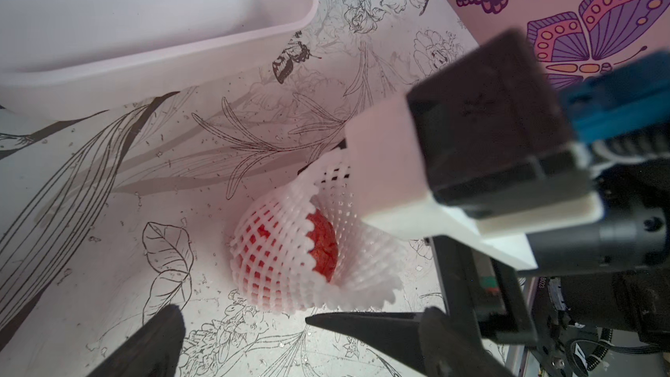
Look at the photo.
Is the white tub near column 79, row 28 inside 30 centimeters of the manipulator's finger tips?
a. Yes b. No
a.

